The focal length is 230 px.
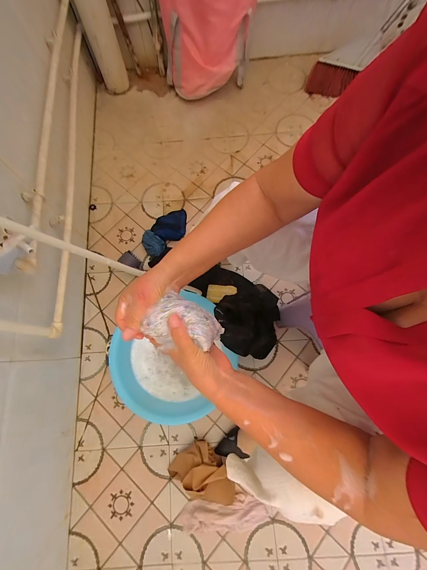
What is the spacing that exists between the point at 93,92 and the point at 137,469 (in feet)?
4.491

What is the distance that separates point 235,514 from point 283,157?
88.7 cm

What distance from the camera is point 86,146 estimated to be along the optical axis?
91.0 centimetres

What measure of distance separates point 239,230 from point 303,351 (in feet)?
1.983

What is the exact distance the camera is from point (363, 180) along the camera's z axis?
0.230 meters

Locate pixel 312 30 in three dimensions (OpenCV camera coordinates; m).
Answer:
(0.419, -1.083, 1.049)

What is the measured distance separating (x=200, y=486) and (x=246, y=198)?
72.9cm

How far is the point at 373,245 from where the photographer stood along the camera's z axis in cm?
22.9

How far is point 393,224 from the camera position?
0.683 ft

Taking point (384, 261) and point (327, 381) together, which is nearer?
point (384, 261)

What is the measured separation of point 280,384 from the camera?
2.528 feet

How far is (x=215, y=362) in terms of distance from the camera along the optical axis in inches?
12.58

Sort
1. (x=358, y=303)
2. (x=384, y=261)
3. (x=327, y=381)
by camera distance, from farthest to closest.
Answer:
(x=327, y=381) → (x=358, y=303) → (x=384, y=261)

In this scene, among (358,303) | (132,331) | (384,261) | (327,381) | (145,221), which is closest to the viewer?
(384,261)

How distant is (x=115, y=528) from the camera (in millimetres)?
630

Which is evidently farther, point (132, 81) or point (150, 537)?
point (132, 81)

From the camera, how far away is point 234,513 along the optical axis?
0.644m

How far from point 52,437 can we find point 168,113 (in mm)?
1246

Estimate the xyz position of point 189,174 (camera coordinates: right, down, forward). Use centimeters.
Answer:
(-10.4, -46.3, 98.2)

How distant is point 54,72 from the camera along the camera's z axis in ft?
2.248

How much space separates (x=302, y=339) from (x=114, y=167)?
99.8 centimetres

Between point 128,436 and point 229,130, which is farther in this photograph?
point 229,130

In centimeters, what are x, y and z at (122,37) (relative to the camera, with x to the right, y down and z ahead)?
(-35.0, -94.7, 90.1)
